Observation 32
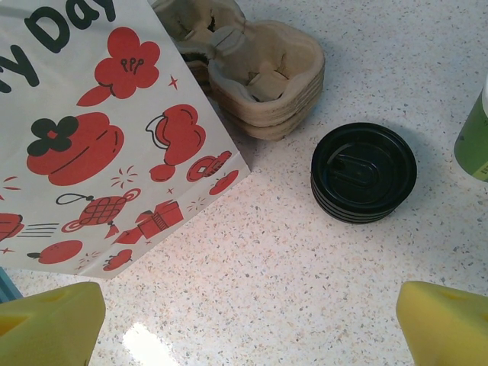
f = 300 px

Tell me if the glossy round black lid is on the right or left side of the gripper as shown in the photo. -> right
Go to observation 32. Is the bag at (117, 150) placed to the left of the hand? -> Yes
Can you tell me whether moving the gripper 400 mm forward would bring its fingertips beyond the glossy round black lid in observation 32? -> Yes
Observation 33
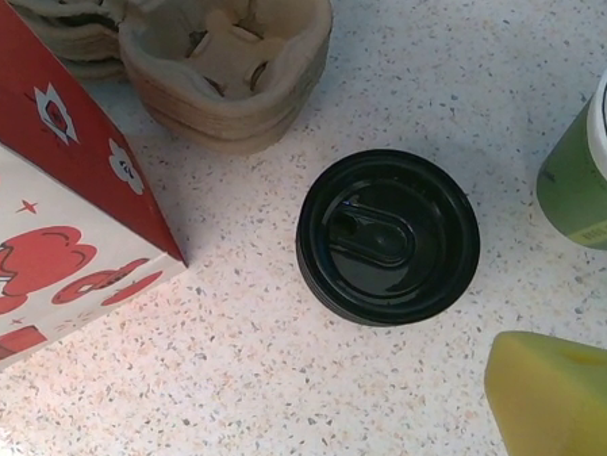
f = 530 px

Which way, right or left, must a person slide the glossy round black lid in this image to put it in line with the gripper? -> left
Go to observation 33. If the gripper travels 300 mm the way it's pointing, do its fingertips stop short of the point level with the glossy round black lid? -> No
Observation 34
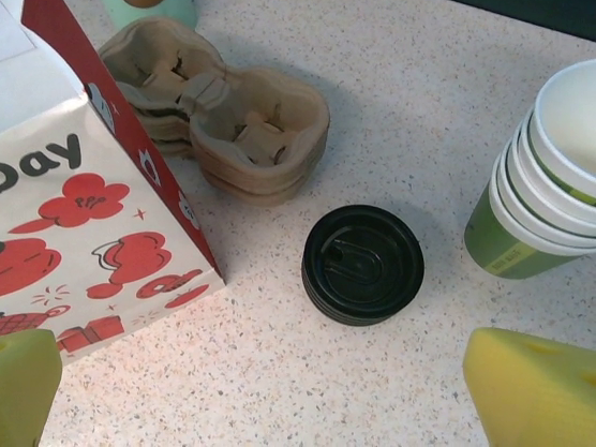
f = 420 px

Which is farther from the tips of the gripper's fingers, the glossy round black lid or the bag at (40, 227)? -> glossy round black lid
